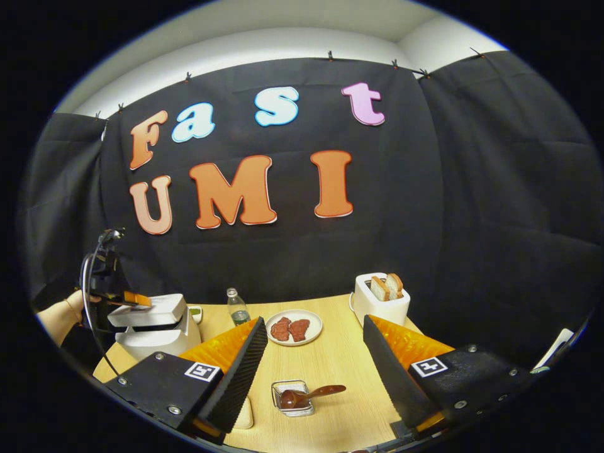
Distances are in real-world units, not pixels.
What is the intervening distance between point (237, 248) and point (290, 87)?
83.9 centimetres

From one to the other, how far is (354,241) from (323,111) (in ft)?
2.144

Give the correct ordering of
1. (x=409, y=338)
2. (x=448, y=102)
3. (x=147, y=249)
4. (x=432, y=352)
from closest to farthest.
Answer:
(x=432, y=352), (x=409, y=338), (x=448, y=102), (x=147, y=249)

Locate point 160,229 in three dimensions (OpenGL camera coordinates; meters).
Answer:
(-0.682, -0.010, -0.801)

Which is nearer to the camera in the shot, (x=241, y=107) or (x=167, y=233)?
(x=241, y=107)

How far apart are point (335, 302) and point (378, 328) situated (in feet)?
2.291

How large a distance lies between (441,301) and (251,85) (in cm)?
148.1

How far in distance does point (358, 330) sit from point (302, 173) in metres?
0.679

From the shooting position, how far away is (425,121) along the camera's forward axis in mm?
723

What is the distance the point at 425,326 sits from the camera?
33.80 inches

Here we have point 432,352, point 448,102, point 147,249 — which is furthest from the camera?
point 147,249

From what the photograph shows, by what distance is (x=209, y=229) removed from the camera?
805mm

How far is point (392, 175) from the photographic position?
78.8cm

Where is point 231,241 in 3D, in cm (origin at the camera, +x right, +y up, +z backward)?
(-29.9, -7.0, -82.0)

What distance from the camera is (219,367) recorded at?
6.6cm

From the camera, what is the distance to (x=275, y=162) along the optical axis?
0.759 metres

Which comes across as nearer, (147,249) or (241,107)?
(241,107)

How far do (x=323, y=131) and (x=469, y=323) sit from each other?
1.154 metres

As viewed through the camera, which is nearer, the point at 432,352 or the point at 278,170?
the point at 432,352

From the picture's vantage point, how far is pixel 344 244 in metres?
0.845

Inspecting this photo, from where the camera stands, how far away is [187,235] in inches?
31.80

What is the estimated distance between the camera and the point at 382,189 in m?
0.801

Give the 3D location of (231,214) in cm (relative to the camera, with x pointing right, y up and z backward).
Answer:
(-28.8, 5.8, -79.2)
